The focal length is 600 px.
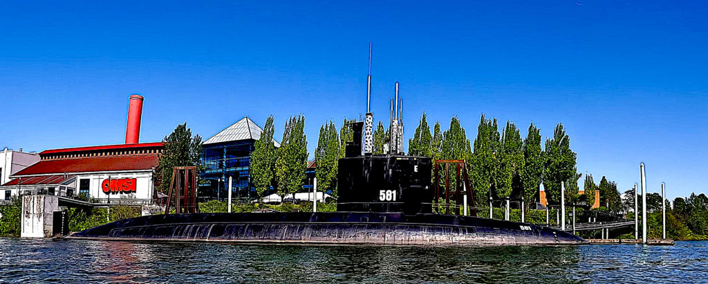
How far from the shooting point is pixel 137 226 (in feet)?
103

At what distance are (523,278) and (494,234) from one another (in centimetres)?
895

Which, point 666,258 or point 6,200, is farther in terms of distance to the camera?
point 6,200

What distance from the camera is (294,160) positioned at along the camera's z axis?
62.5m

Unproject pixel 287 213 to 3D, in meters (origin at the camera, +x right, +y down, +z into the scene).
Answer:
(-3.30, 3.54, 29.86)

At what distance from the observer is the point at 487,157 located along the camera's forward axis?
59875 mm

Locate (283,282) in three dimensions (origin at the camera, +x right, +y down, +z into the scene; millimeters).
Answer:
(-1889, 3768, 16078)

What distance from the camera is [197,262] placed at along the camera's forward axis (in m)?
20.6

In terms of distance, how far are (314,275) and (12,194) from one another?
60.6 m

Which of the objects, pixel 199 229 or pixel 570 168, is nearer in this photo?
pixel 199 229

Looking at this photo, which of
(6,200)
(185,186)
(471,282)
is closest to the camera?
(471,282)

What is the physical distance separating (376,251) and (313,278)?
7350mm

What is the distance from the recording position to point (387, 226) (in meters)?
26.2

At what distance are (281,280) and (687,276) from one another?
12.8m

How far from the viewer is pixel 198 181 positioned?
6769cm

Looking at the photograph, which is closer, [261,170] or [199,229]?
[199,229]

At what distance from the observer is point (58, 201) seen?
43.4 m

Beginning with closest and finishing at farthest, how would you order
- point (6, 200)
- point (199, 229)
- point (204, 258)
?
point (204, 258) → point (199, 229) → point (6, 200)

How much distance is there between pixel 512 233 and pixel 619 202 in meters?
59.9

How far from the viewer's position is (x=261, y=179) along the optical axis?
62.4 meters

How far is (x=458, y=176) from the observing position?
38.2m

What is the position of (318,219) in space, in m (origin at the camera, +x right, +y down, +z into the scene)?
(-1.67, 3.62, 28.06)

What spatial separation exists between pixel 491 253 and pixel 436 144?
39486 mm
